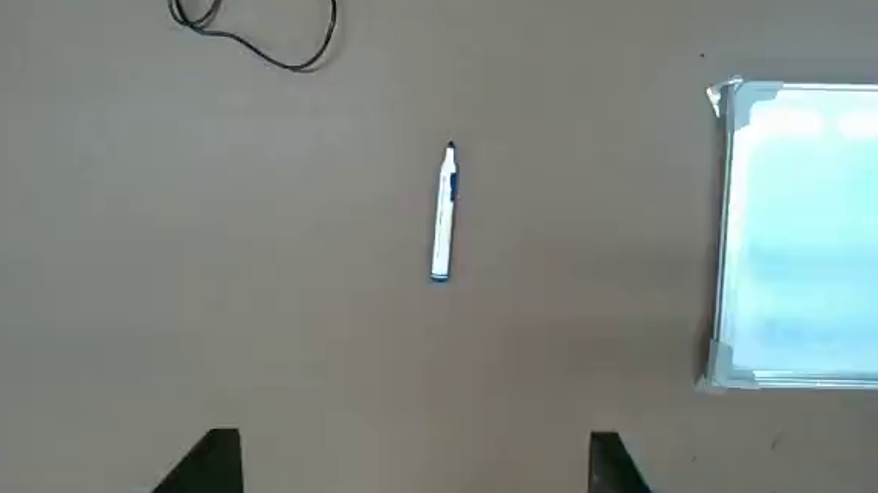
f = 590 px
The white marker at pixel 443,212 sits 431 mm from the gripper's fingertips.
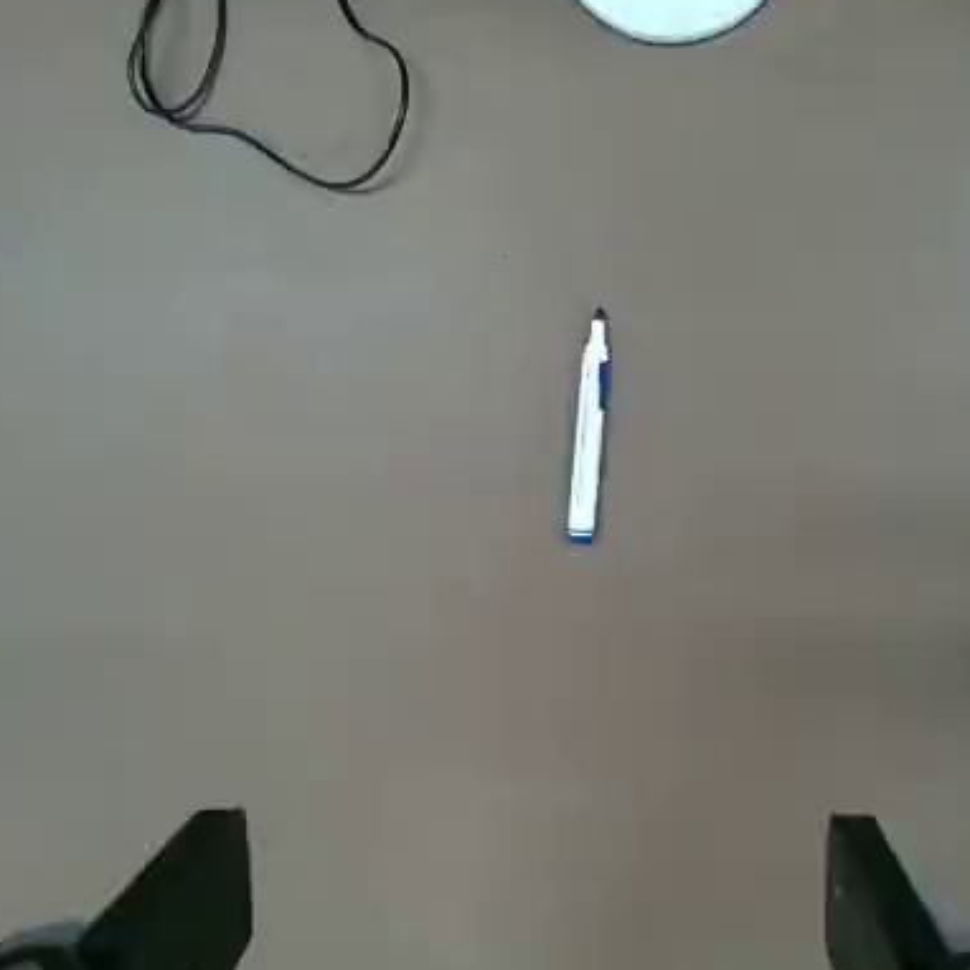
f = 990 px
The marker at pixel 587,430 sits 435 mm from the gripper's fingertips.
